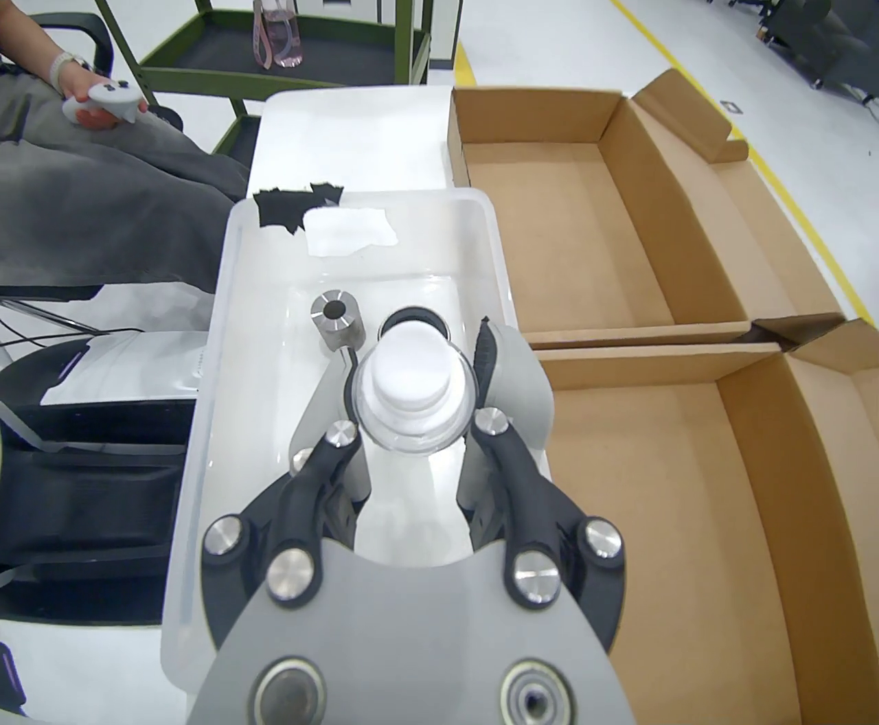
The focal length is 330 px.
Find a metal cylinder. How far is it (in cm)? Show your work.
Position in the image: (337, 318)
Endpoints: (317, 328), (359, 315)
Size in the image = √((359 − 317)² + (328 − 315)²) = 44 px
Real size ≈ 3.4 cm
Distance = focal length × real size ÷ size in the image = 330 × 3.4 ÷ 44 = 25.5 cm
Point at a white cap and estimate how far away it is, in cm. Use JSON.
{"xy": [416, 391], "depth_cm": 9.2}
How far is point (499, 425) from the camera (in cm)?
8.9
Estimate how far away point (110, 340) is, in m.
0.545
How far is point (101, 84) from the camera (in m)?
0.407
